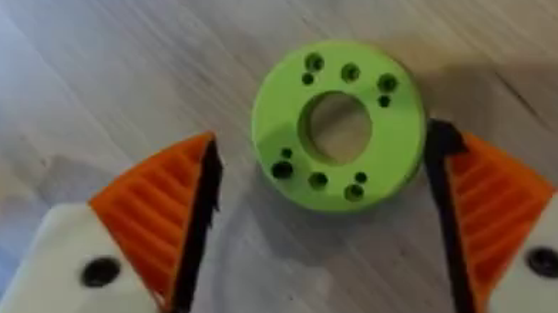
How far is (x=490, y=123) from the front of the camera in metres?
0.254

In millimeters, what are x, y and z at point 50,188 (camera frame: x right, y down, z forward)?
(-141, 20, 331)

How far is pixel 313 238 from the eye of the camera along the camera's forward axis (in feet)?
0.931

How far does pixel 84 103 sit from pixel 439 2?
212 mm

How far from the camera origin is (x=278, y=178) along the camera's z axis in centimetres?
26.6

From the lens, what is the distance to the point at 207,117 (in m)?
0.296

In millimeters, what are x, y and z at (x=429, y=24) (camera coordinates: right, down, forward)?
(77, -67, 260)

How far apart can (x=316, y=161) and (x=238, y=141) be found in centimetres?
5.4

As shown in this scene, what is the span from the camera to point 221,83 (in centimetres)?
29.3

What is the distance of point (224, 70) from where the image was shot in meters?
0.292

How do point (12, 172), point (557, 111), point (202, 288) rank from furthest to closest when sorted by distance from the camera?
point (12, 172)
point (202, 288)
point (557, 111)

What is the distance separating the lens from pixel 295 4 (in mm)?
279

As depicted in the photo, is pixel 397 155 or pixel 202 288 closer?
pixel 397 155

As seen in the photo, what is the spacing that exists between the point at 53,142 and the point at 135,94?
6.4 cm

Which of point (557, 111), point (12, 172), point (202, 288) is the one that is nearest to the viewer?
point (557, 111)

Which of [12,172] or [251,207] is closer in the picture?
[251,207]

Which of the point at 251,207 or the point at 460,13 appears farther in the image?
the point at 251,207

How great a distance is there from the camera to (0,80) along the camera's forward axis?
0.336 metres

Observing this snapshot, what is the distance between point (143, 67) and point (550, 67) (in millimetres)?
219

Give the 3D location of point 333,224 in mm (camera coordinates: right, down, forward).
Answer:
(30, 36, 280)

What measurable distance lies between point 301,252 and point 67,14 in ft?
0.653

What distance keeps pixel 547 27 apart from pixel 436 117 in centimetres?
6.8

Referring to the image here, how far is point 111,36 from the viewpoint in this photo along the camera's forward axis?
31.1cm
